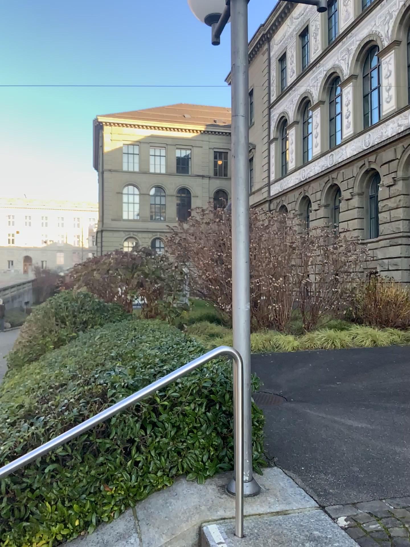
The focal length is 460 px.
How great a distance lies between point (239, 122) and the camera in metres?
2.76

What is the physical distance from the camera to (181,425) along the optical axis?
317cm

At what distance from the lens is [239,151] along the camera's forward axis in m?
2.80

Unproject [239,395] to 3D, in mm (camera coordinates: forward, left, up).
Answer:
(2377, -182, -663)

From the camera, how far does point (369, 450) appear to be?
352 centimetres

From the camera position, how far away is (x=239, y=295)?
2.86m

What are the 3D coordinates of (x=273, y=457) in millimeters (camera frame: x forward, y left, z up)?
(3426, -518, -1419)

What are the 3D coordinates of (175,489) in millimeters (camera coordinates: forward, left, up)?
(2934, 186, -1421)

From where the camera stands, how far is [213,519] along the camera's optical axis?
2.54 m

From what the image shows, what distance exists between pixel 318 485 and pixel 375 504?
381 millimetres

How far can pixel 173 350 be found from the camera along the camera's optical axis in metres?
4.04

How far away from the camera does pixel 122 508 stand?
116 inches

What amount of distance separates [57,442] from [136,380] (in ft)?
4.21

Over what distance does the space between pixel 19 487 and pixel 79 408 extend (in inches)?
23.7

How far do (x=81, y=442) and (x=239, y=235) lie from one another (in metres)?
1.69

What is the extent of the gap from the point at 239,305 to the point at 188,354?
128cm

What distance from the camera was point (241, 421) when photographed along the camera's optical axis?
2391 mm
